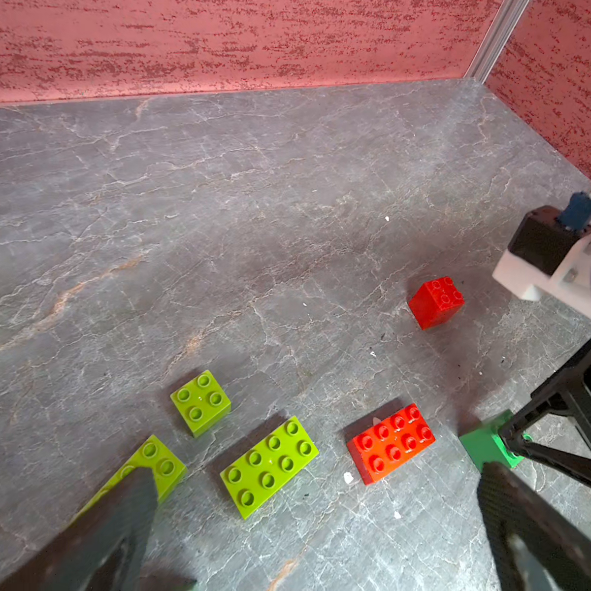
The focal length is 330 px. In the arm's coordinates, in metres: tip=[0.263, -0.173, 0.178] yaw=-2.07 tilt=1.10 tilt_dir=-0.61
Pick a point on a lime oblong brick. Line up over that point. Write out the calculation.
Lime oblong brick: at (267, 465)
Where the gripper would land: (265, 520)
Offset right in the picture ≈ -0.002 m
Offset up in the picture ≈ 0.029 m
Picture right, in the arm's axes = (cos(yaw), sin(yaw)) = (cos(-2.07), sin(-2.07)) = (-0.479, -0.878)
Picture up, in the arm's axes = (-sin(yaw), cos(yaw)) = (0.878, -0.479)
Move = offset right × picture right + offset up × picture up = -0.002 × (-0.479, -0.878) + 0.029 × (0.878, -0.479) = (0.026, -0.012) m
Target = tip + move = (0.263, -0.173) + (0.026, -0.012) = (0.289, -0.185) m
Length of the move = √(0.026² + (-0.012)²) = 0.029 m
Lined up before the move (within 0.02 m)? 0.029 ≥ 0.02, so no
